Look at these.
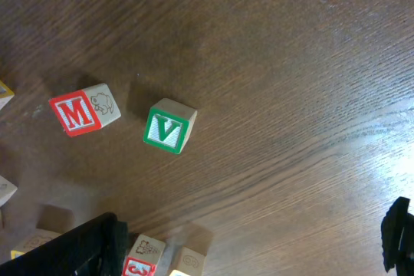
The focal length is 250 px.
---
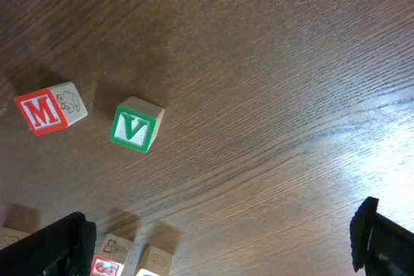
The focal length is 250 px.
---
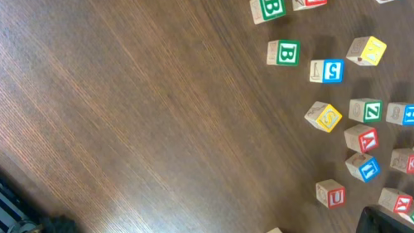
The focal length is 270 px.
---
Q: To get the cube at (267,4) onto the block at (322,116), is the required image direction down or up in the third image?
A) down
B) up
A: A) down
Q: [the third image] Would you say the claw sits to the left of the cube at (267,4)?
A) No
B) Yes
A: B) Yes
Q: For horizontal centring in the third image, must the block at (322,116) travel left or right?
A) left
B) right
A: A) left
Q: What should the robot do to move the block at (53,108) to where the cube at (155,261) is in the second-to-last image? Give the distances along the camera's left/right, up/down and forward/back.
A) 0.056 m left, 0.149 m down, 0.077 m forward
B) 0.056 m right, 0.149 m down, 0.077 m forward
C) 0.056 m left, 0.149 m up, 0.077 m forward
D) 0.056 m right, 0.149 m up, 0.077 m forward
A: B) 0.056 m right, 0.149 m down, 0.077 m forward
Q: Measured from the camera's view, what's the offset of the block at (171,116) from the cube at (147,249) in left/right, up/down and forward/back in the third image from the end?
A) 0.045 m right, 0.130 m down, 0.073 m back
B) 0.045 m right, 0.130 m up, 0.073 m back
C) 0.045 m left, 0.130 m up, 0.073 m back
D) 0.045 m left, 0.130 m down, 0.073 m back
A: B) 0.045 m right, 0.130 m up, 0.073 m back
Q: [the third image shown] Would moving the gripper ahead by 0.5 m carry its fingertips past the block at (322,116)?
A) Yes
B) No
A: A) Yes
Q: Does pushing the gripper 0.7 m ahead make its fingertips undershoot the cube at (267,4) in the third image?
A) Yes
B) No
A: B) No
